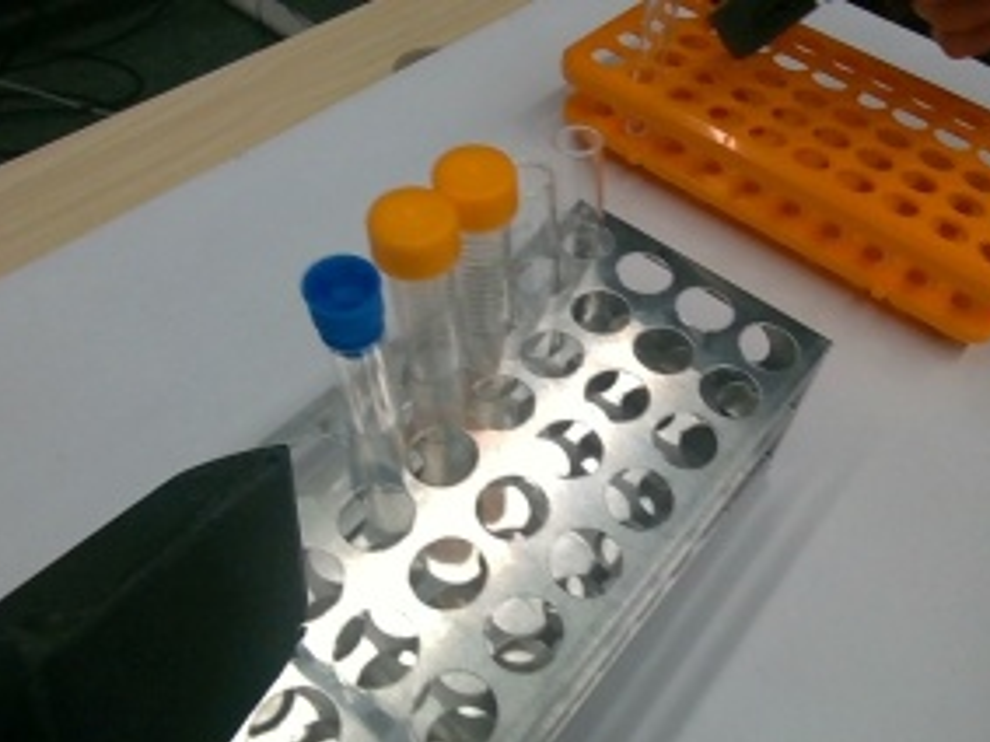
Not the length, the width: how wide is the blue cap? Measured across, the blue cap comes to 1.5 centimetres.
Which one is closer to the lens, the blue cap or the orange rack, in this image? From the camera's viewpoint, the closer of the blue cap and the orange rack is the blue cap.
